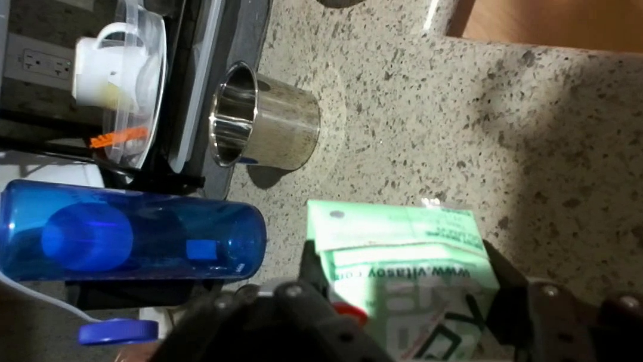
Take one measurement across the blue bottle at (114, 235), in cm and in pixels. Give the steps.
Real size ≈ 8.4 cm
Endpoints: (110, 278), (119, 190)
Size in pixels = sqrt((119 - 110)^2 + (278 - 190)^2) = 88 px
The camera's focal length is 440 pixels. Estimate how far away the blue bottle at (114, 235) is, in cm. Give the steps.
Depth = focal length * real size / size in pixels = 440 * 8.4 / 88 = 42.0 cm
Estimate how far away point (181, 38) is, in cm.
56.3
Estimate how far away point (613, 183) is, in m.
0.228
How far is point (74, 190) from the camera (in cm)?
40.2
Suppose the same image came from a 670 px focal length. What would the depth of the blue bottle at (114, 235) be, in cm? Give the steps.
Depth = focal length * real size / size in pixels = 670 * 8.4 / 88 = 64.0 cm
